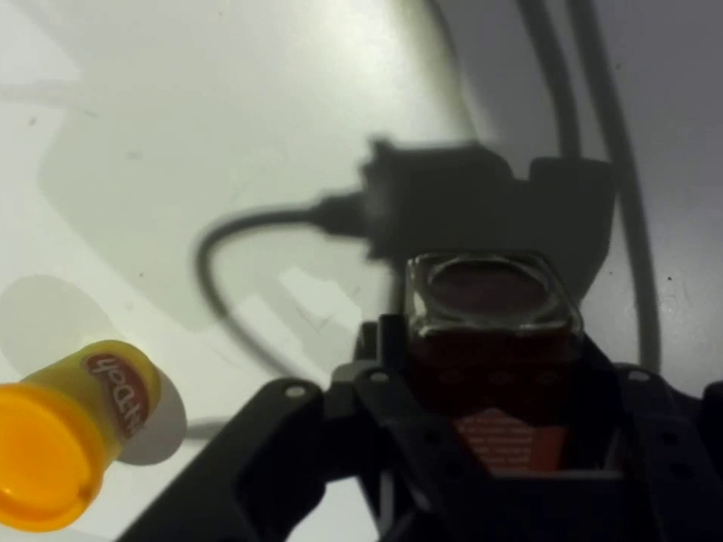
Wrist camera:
### The point at 510,253 or the point at 12,116, farther from camera?
point at 12,116

### Is it the point at 234,339 or the point at 65,452 that's farther from the camera?
point at 234,339

### What's the camera's distance to the point at 180,140? Measure in mm. Leave out the unit.
196

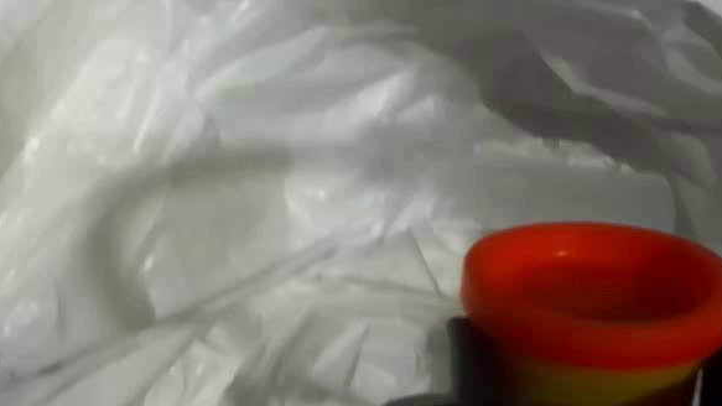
### The point at 574,254 or the point at 452,373, farther from camera?
point at 574,254

### Is it the point at 652,308 or the point at 5,203 that's farther from the camera?
point at 5,203

### What's the camera's distance to the point at 73,405? Measure in mm. Leave out the unit.
230

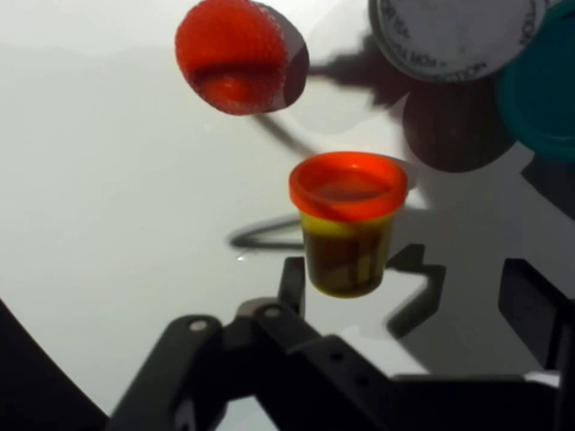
### The point at 294,158 or the point at 24,231, farther from camera?
point at 24,231

### Is it the point at 508,190 or the point at 67,174 that's farther from the camera?
point at 67,174

### What's the camera's distance to the point at 203,167? Measure in mm. Leave out the unit.
232

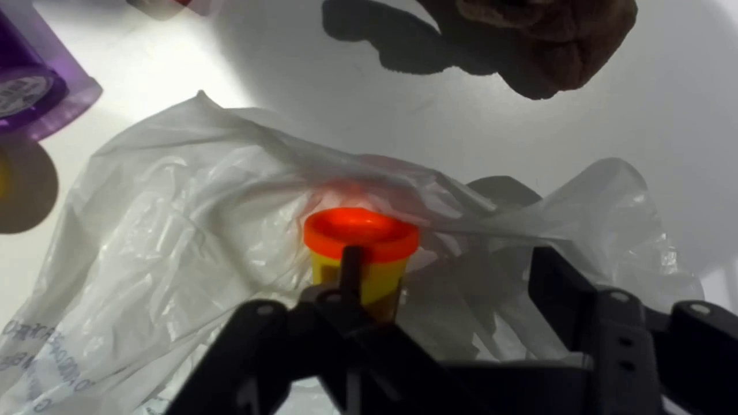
### The point at 593,329 or the point at 436,53, farther from camera?
point at 436,53

### Is it the point at 627,314 or the point at 363,278 that's farther from the camera?
point at 363,278

### What's the camera's distance to the point at 314,67? Measure in mm. Leave out the unit.
196

